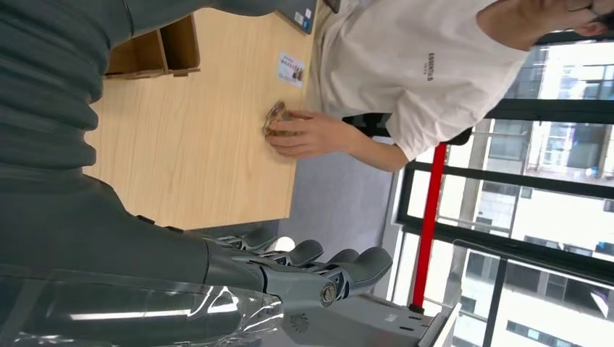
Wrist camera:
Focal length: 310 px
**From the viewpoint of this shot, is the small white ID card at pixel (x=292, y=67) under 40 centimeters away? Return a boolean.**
False

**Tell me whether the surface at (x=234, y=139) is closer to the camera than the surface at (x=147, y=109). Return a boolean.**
False

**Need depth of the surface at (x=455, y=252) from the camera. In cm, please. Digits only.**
360.9

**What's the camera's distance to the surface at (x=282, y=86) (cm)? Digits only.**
63.1

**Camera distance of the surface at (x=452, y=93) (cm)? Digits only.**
79.9

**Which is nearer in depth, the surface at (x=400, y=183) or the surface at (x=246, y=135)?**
surface at (x=246, y=135)

